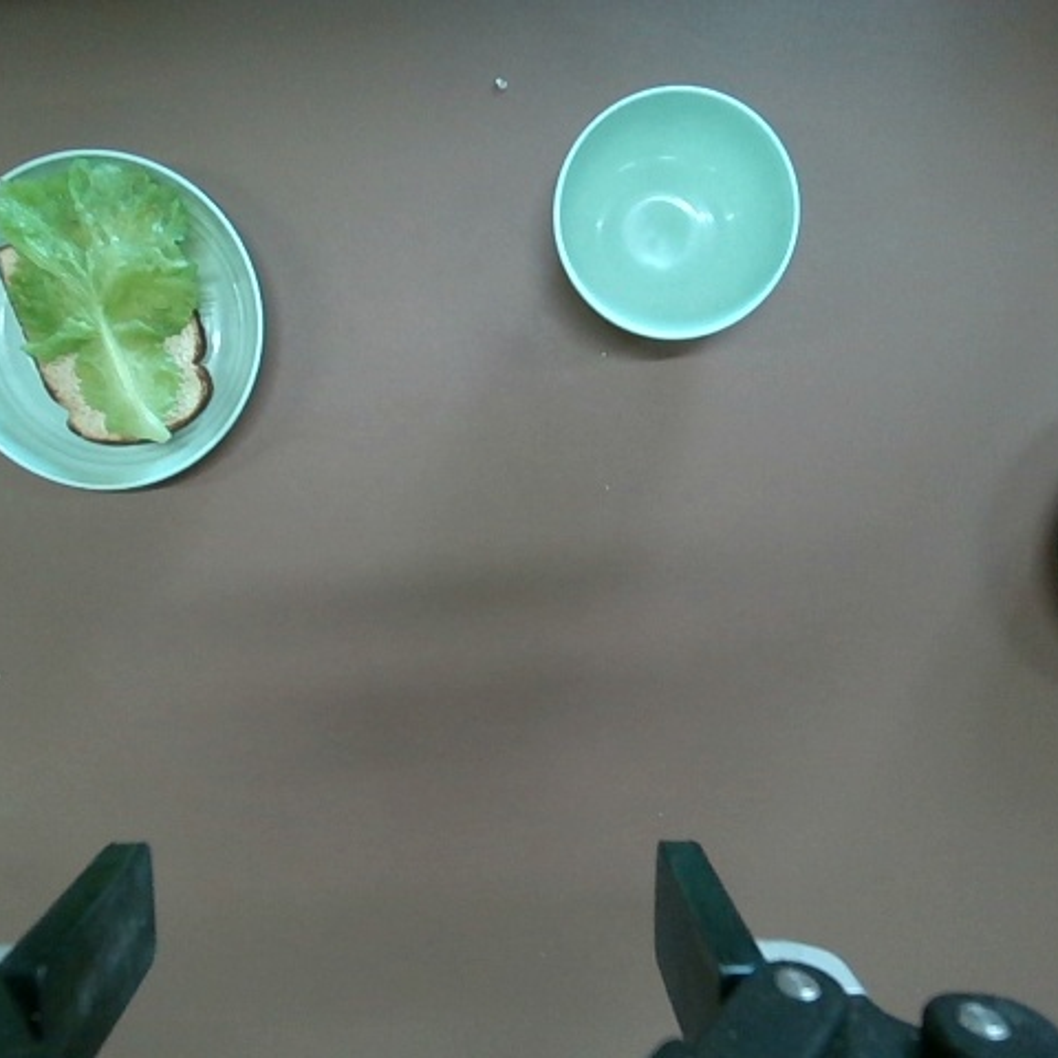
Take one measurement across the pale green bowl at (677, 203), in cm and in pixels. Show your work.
Real size ≈ 13.3 cm
Opposite edges: (554, 212), (799, 212)
Size in the image = 799 − 554 = 245 px
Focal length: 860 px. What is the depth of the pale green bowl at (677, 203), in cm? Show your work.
Depth = focal length × real size / size in the image = 860 × 13.3 / 245 = 46.7 cm
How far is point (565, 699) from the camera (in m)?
0.55
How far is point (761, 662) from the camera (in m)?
0.55
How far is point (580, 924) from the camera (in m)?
0.57
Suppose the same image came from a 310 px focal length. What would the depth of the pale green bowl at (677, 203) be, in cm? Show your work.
Depth = focal length × real size / size in the image = 310 × 13.3 / 245 = 16.8 cm
